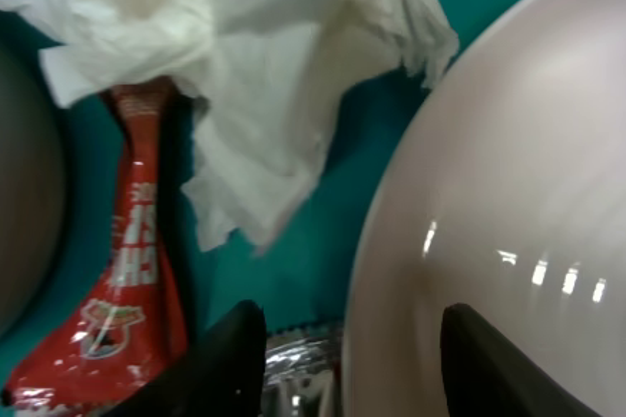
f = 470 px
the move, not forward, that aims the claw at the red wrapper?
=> 2.0 inches to the left and 0.3 inches down to line up with the red wrapper.
